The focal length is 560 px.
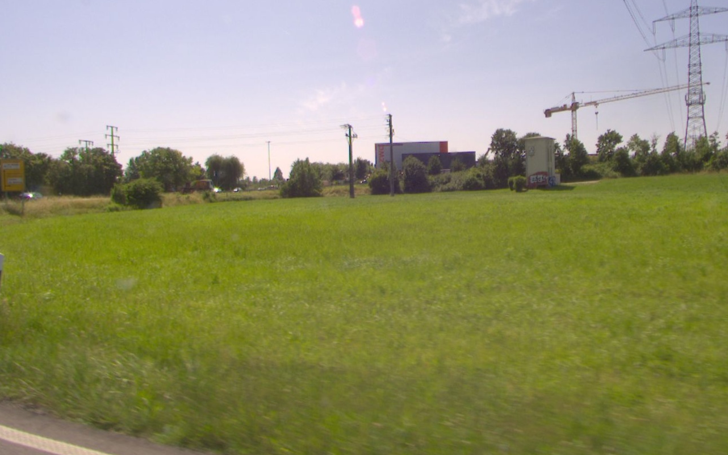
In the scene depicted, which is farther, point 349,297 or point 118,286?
point 118,286

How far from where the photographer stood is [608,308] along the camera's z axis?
8879mm

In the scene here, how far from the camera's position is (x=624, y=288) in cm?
1018

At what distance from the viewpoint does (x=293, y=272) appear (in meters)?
13.6

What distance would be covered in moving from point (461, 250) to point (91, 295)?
33.3 ft

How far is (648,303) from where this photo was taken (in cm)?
928

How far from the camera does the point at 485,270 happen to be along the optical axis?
512 inches

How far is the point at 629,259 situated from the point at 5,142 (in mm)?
87236

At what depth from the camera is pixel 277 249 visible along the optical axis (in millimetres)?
18026

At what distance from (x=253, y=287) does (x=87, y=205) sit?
68406mm

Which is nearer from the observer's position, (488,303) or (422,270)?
(488,303)

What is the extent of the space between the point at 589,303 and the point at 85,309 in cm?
831

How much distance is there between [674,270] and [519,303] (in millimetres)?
5319

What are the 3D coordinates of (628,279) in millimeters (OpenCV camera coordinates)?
(5353, 1025, 10938)

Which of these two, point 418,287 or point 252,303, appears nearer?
point 252,303

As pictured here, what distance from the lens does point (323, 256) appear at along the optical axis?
1770 centimetres

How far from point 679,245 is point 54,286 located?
17.5 metres

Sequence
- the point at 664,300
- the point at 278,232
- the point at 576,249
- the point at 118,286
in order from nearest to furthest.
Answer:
the point at 664,300 < the point at 118,286 < the point at 576,249 < the point at 278,232

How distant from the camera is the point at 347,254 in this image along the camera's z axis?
17314mm

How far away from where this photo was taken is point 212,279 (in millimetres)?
13027

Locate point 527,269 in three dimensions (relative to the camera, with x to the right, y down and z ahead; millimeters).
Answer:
(3841, 944, 12849)

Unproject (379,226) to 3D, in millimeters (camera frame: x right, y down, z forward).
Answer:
(839, -56, 28378)

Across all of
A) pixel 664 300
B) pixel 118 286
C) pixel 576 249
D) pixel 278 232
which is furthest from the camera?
pixel 278 232
